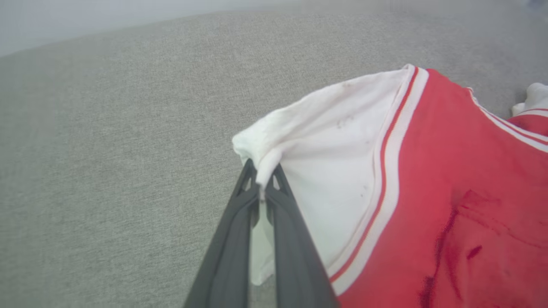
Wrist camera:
Can you see whether pixel <216, 185> or pixel <317, 30> is farther from the camera? pixel <317, 30>
Compute the depth of pixel <182, 205> in camera coordinates. Use m. Number only. 0.175
In three-dimensional space, how far apart are pixel <317, 30> and pixel <86, 205> (m)? Number only. 0.331
how far away is pixel <161, 45> from the camera in this shot
Use m. Number only. 0.275
Tell me the distance between pixel <182, 291> and pixel <182, 205>. Use m. Number only. 0.063
How much larger is the depth of pixel <86, 205> than that of pixel <89, 283> (m)? Number only. 0.024
From where this photo was taken, how far away is pixel <182, 291> (m)? Number only. 0.151
What is the Euclidean distance between pixel <216, 185> and pixel <161, 45> (m)? Number only. 0.217
